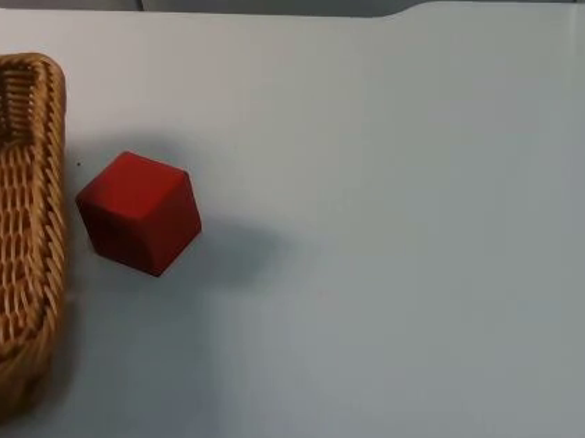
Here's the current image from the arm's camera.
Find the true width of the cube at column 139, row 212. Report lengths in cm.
Roughly 7.8 centimeters

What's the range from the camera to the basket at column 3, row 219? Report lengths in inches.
Roughly 21.6 inches

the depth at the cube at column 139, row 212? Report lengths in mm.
Roughly 503 millimeters

